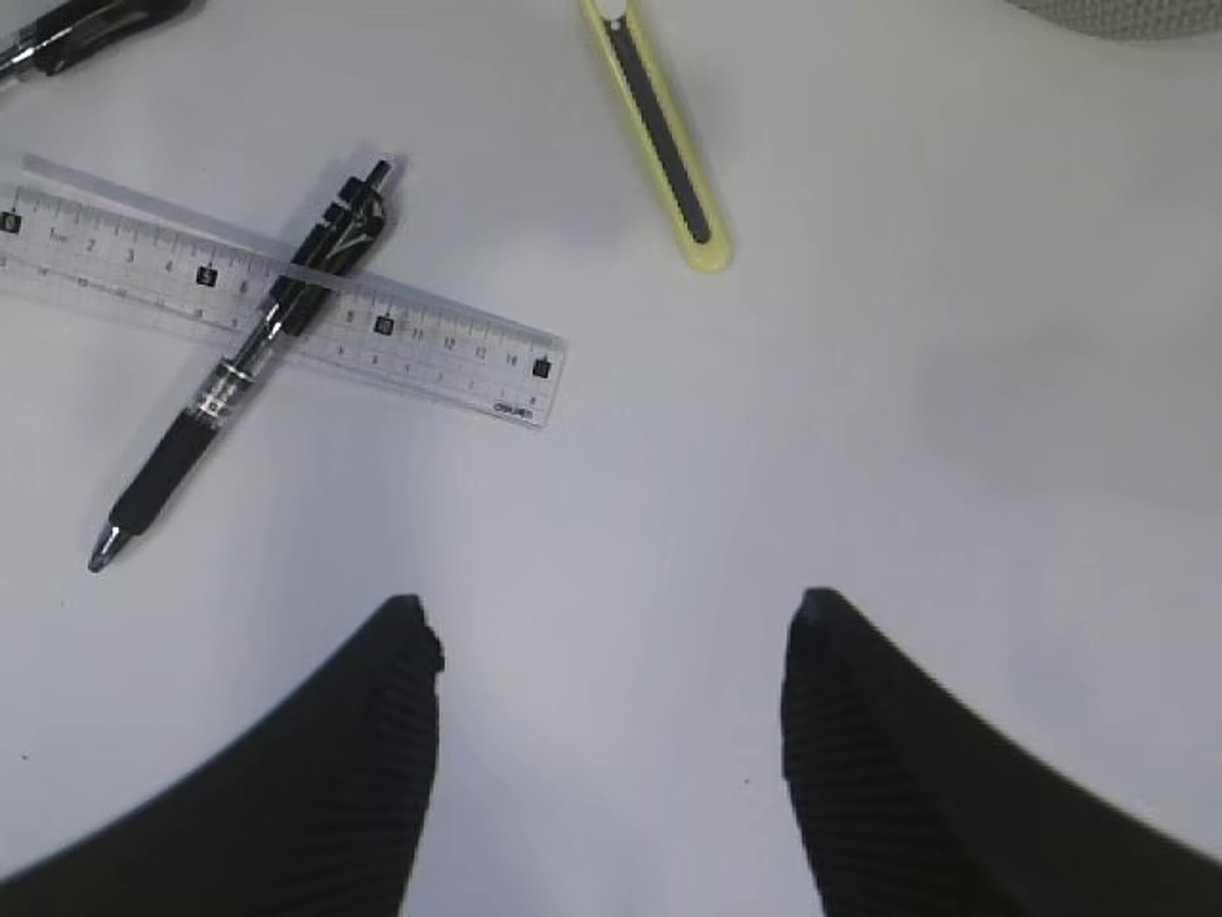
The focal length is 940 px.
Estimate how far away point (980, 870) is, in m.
0.064
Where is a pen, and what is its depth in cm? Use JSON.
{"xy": [340, 239], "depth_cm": 27.7}
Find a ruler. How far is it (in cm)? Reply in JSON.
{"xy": [96, 256], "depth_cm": 26.0}
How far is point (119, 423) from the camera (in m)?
0.280
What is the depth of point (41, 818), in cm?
28.8
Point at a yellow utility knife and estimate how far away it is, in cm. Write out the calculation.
Position in the image: (625, 46)
Edge pixels: (638, 141), (684, 122)
Size in the image = √((684 − 638)² + (141 − 122)²) = 50 px
Real size ≈ 1.6 cm
Depth = focal length × real size / size in the image = 940 × 1.6 / 50 = 30.1 cm
